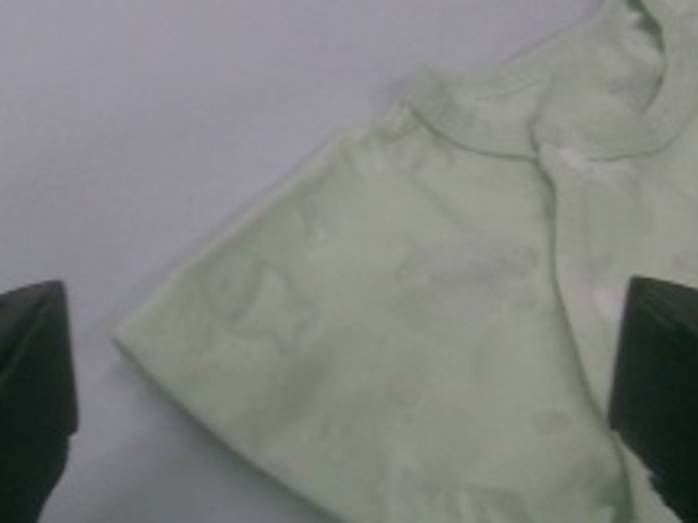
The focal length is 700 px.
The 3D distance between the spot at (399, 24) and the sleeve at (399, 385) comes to 12.4 cm.
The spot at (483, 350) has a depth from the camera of 15.6 cm.
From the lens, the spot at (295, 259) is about 15.9 cm away.
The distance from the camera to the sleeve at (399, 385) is 14.6 cm.
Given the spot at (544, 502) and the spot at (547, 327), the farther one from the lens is the spot at (547, 327).
